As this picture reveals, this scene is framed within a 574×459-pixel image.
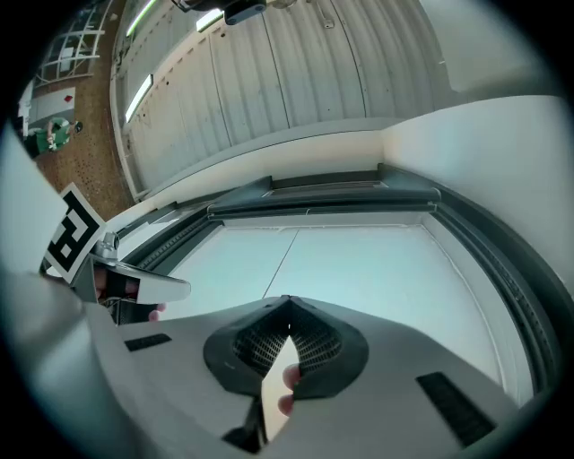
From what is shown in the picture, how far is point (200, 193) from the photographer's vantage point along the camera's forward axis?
4.837 feet

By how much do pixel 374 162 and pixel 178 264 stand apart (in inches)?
49.27

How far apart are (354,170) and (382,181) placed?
219 millimetres

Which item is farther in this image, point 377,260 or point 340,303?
point 377,260

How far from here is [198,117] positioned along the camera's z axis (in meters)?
1.23

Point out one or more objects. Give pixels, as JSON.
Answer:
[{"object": "corrugated ceiling", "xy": [296, 64]}, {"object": "cord", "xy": [286, 255]}]

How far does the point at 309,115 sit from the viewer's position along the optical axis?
3.340ft

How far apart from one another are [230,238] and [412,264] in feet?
1.78

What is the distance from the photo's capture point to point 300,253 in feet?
1.11

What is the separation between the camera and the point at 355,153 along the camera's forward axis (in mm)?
844

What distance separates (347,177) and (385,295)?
3.043ft

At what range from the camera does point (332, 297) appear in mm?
216

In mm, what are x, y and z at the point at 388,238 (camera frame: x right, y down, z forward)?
(266, 20, 314)

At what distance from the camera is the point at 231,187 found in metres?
1.30

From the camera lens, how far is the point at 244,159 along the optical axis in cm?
111.0

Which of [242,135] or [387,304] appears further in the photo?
[242,135]

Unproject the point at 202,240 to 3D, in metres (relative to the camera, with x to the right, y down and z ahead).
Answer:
(-0.333, 0.038, 0.465)
